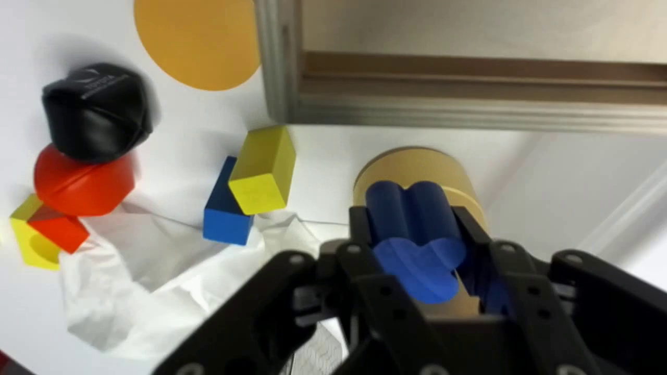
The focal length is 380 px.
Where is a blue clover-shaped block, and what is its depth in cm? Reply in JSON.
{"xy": [420, 246], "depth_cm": 13.7}
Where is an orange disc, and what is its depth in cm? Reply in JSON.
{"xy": [198, 33], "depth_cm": 21.0}
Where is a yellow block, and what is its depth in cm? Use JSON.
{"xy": [260, 180], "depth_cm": 22.1}
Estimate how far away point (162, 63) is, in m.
0.220
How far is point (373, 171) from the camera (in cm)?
27.8
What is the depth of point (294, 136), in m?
0.274
